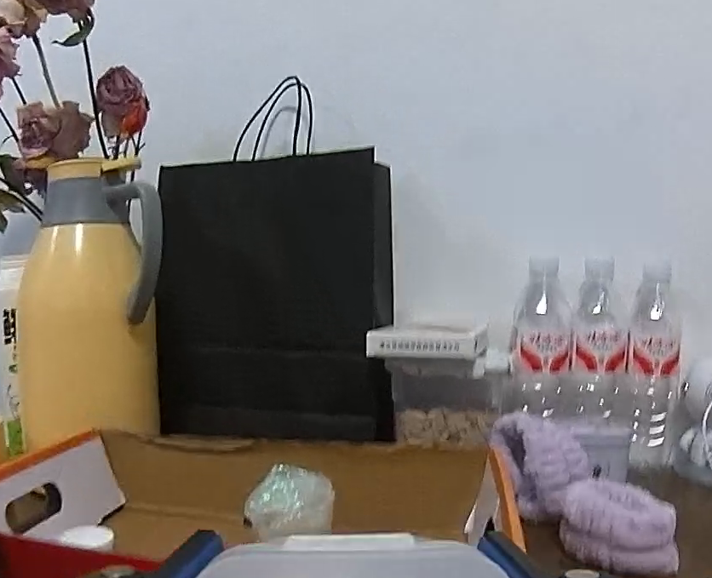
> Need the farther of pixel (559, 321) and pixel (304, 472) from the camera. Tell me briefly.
Measured from the camera, the farther of pixel (559, 321) and pixel (304, 472) is pixel (559, 321).
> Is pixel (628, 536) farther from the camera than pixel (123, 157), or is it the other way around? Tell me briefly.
As for pixel (628, 536) and pixel (123, 157), the farther away is pixel (123, 157).
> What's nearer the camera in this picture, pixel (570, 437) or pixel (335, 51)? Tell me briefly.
Depth-wise, of pixel (570, 437) and pixel (335, 51), the nearer is pixel (570, 437).
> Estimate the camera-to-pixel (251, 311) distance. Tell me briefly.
The estimated depth of pixel (251, 311) from the camera is 25.5 inches.
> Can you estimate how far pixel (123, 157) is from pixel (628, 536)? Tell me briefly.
Going straight from pixel (628, 536) to pixel (123, 157) covers 20.4 inches.
